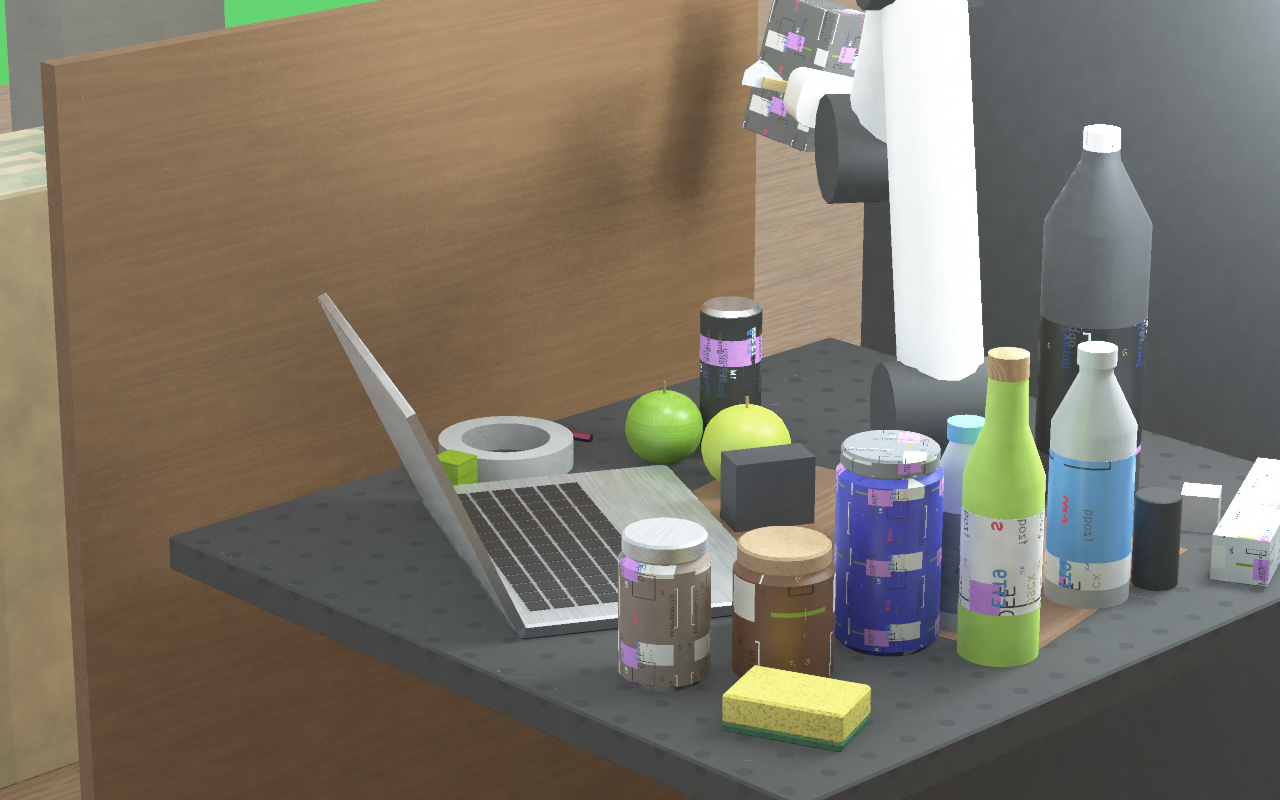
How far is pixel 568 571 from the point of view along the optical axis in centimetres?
259.8

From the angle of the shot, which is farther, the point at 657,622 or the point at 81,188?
the point at 81,188

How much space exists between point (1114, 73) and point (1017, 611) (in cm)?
70.6

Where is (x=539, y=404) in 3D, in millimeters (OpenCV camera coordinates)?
(-94, 4, 3126)

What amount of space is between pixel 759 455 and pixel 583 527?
15.6 centimetres

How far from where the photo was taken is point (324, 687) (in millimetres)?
3018

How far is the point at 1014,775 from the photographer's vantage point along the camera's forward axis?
3.249 m

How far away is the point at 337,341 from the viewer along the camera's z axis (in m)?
2.934

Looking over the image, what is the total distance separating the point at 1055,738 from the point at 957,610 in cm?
72.8

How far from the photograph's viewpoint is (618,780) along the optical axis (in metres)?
3.325

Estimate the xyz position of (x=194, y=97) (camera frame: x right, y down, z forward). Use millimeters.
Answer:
(-367, -249, 2763)

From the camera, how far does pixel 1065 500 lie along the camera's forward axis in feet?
8.339

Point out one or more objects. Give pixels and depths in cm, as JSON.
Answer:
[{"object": "jar", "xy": [664, 604], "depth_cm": 238.2}, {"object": "laptop", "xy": [539, 521], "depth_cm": 270.4}]

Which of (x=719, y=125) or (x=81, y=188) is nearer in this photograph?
(x=81, y=188)

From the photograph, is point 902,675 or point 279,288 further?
point 279,288

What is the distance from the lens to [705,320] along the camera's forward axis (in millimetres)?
2850

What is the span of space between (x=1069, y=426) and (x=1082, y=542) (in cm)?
9.1

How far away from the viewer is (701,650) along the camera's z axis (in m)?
2.407
